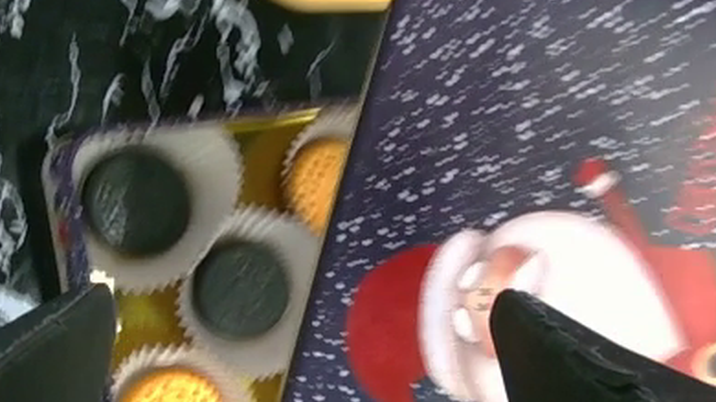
If the robot visits the black cookie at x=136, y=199 first and then the Santa lid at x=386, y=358, which way does it travel between them, left or right? Format: JSON
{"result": "right"}

If the gripper always grabs whichever remaining object is closest to the camera, would it grab the Santa lid later than the black cookie? Format: JSON
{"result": "no"}

To pass between the black cookie and the Santa lid without going around either, which side of the black cookie should the fingers skim past, right or left? Format: JSON
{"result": "right"}

With one ping from a sonar on the camera, would it pick up the echo off the Santa lid before the one off the black cookie? Format: JSON
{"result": "yes"}

